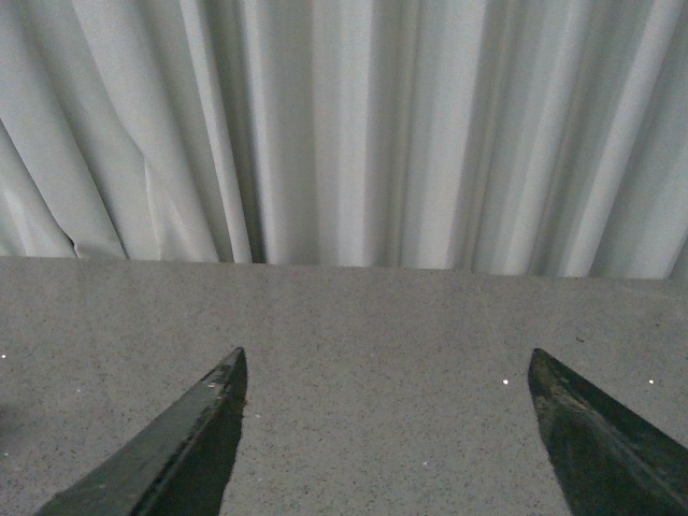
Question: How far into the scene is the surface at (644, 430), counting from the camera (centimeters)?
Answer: 7.2 centimeters

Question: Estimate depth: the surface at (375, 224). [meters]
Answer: 0.677 meters

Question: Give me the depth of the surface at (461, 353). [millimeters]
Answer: 518 millimeters

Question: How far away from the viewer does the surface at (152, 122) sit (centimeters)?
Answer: 56.0 centimeters

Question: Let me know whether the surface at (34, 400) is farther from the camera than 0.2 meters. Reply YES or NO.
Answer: YES

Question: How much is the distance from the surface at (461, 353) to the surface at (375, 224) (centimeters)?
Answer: 25.1 centimeters

